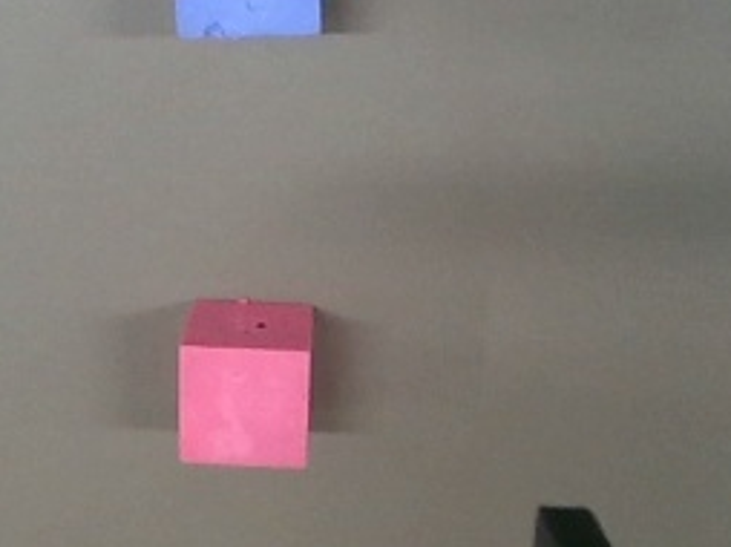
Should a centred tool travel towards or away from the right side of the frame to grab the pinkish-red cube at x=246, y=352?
Away from
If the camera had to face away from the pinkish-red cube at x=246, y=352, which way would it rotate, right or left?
Right
